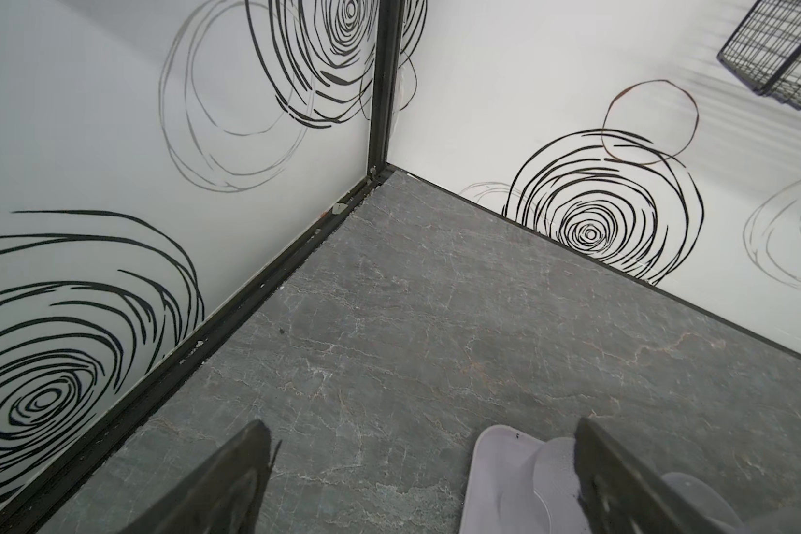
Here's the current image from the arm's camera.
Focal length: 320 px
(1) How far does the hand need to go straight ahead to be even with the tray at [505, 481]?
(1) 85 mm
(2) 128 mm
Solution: 2
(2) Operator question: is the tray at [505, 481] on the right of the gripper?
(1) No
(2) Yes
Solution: 2
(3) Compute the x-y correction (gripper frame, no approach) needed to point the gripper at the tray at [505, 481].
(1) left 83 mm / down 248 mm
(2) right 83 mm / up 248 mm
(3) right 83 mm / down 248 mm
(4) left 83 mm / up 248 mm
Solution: 3
